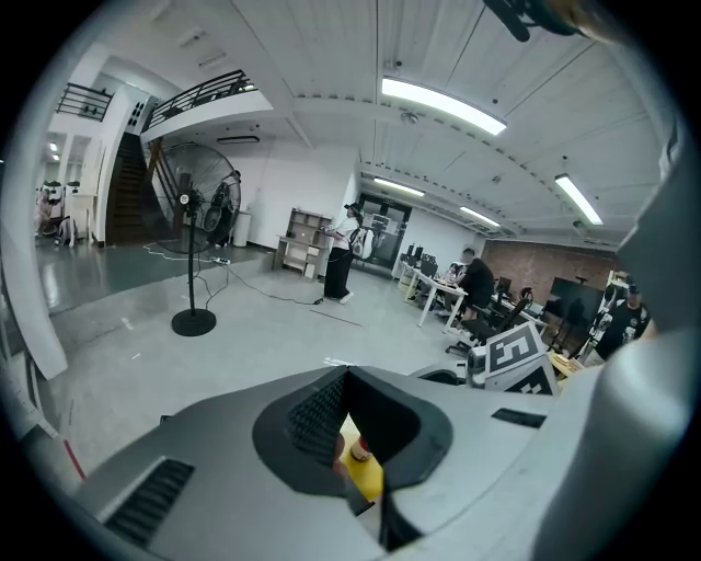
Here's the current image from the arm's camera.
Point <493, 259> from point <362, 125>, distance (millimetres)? 5016
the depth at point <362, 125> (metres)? 2.087
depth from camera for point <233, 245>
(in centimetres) 297.0
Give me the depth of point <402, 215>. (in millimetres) 4494
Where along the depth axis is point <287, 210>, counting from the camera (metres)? 3.225
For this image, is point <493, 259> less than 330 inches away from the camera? yep
